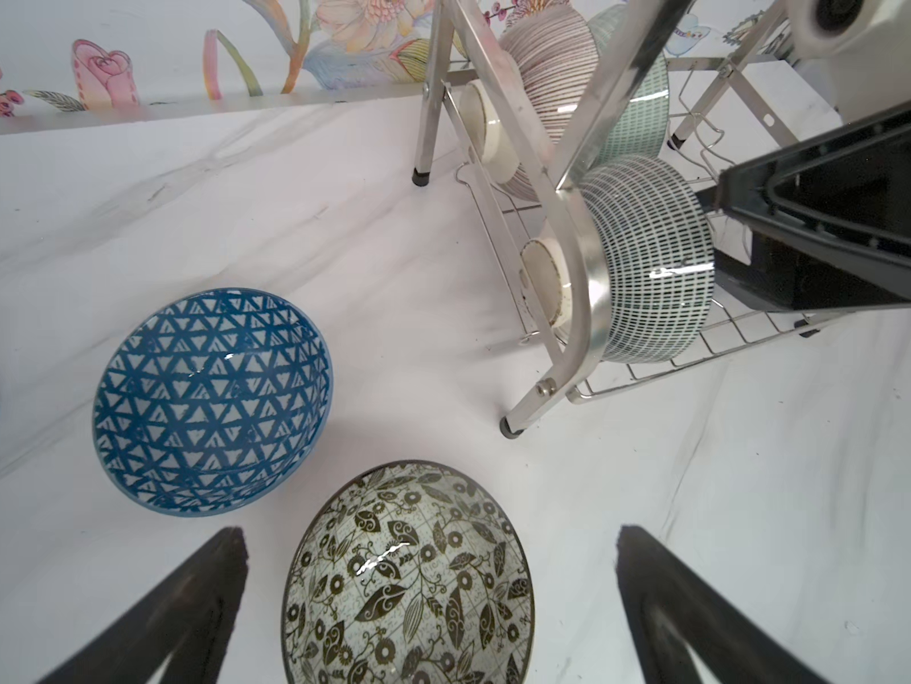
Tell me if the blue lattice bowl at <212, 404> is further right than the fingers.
no

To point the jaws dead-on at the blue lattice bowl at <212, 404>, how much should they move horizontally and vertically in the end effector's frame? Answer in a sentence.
The gripper should go 139mm left and 61mm down.

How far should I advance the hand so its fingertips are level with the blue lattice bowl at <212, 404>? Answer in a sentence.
The blue lattice bowl at <212, 404> is 140mm ahead.

